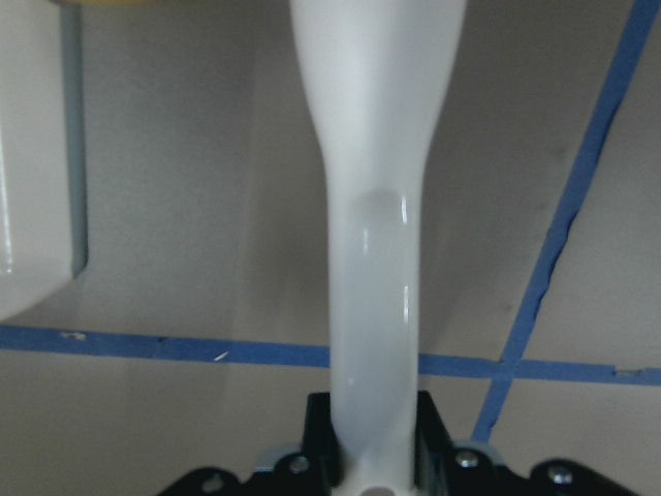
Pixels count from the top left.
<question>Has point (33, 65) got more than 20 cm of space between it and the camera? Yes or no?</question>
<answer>no</answer>
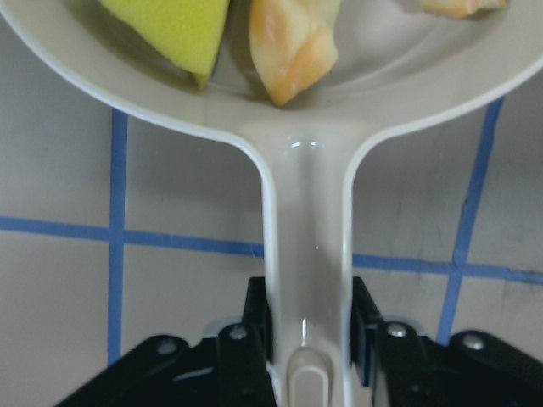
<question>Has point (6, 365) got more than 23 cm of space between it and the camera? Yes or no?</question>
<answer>yes</answer>
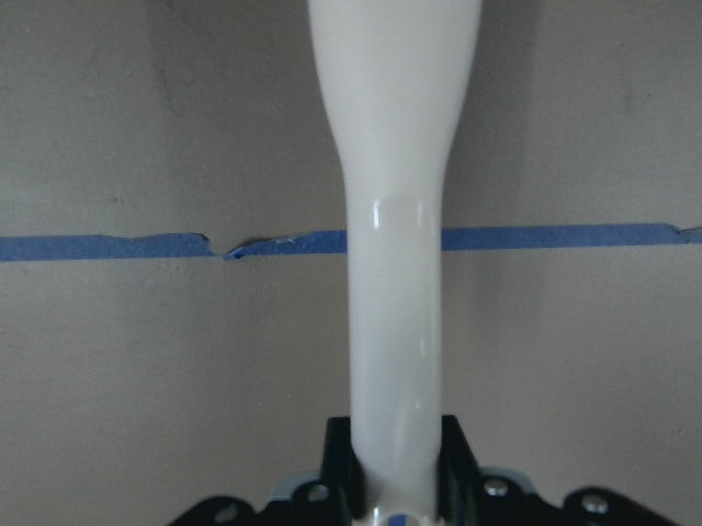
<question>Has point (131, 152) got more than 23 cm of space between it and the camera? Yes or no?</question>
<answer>no</answer>
